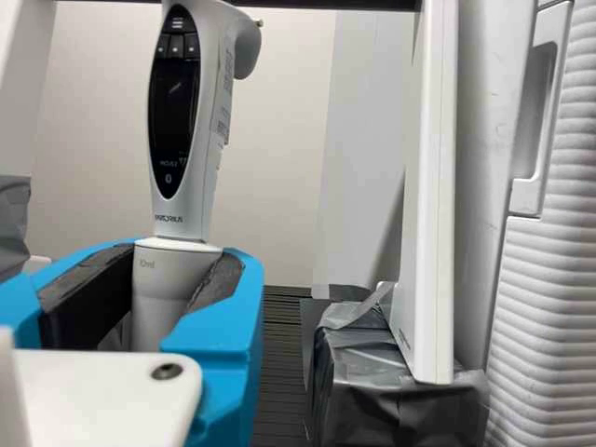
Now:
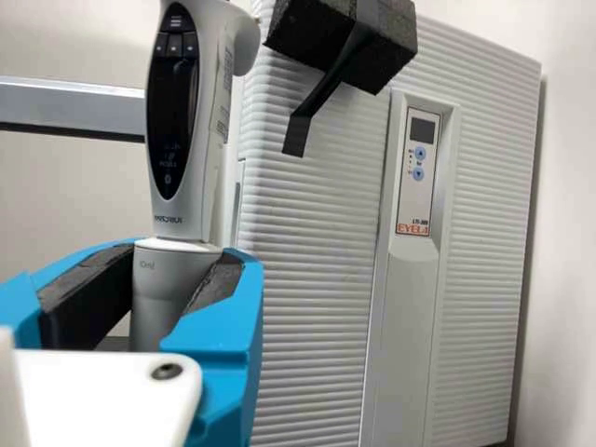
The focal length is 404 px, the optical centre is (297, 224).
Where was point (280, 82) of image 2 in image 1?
out of view
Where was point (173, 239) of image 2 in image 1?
moved
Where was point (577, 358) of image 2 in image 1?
out of view
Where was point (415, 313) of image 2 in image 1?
out of view
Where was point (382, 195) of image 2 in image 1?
out of view
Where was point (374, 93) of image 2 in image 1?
out of view
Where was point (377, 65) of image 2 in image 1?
out of view
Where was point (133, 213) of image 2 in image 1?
[244, 158]
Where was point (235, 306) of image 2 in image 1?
on the gripper
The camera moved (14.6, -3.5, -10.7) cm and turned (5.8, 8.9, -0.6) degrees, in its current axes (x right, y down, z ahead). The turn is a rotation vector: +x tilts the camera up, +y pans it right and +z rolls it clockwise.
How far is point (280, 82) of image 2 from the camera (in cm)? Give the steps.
In image 1: out of view, so can't triangulate
Estimated depth ≈ 32.8 cm
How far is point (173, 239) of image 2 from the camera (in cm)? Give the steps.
In image 1: it moved, so can't triangulate
Estimated depth ≈ 12.4 cm
